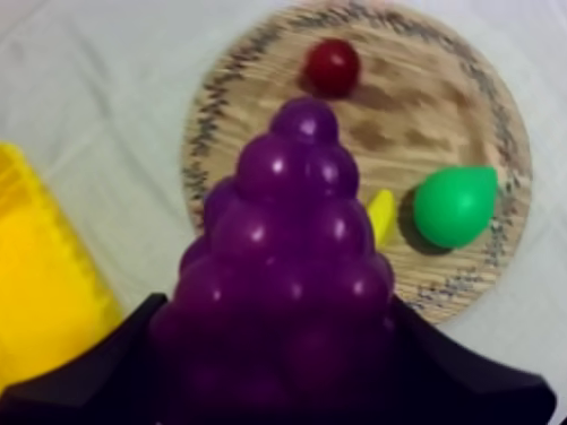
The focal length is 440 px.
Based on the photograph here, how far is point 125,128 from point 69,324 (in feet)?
0.66

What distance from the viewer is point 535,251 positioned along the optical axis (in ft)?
1.21

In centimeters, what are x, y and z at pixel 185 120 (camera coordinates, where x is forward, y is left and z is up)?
(41.0, 9.5, 8.9)

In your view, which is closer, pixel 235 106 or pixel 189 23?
pixel 235 106

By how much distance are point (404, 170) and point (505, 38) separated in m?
0.21

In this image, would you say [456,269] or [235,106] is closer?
[456,269]

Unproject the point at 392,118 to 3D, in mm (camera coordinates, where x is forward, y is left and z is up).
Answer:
(399, -103, 89)

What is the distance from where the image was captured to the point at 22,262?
15.18 inches

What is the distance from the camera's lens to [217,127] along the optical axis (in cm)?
39.7

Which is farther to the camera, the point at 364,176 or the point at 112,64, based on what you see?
the point at 112,64

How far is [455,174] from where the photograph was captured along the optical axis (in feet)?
1.08

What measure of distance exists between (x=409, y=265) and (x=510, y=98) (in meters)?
0.20

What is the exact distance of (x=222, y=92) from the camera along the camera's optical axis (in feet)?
1.32

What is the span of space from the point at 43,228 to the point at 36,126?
11.9 centimetres

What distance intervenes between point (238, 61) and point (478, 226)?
267 mm

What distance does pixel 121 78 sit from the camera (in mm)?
424

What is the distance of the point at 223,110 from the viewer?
1.312 feet

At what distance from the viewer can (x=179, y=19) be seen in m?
0.43

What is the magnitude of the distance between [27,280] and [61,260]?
46mm

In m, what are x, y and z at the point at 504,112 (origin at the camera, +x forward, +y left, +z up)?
(0.387, -0.220, 0.099)

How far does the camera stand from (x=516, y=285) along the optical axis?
0.36 meters
